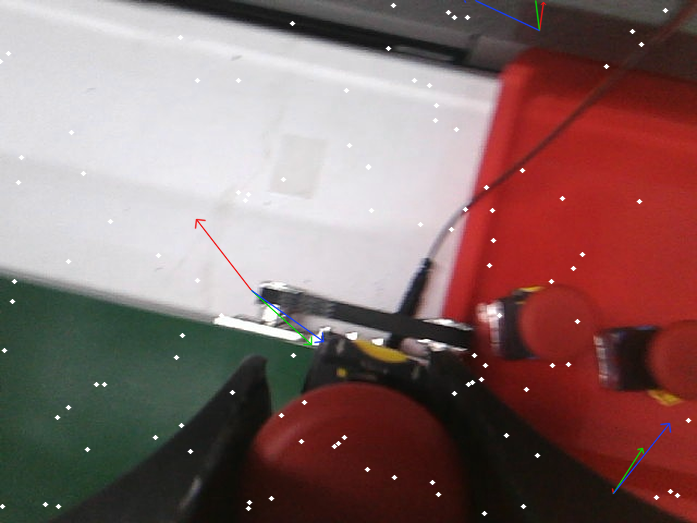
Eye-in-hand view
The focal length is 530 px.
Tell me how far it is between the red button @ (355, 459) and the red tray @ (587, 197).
Best guess: 30.8 centimeters.

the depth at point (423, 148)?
The depth is 35.2 centimeters.

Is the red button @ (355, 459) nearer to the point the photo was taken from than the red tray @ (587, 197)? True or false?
True.

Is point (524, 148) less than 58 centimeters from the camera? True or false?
True.

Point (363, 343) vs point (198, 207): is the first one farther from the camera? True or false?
False.

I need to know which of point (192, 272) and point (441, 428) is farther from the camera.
Point (192, 272) is the more distant one.

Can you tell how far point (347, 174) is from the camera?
It's about 35.1 centimeters away.

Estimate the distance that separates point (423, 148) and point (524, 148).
They're about 6.5 centimeters apart.

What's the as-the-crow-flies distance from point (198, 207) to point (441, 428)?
Straight line: 28.8 centimeters.

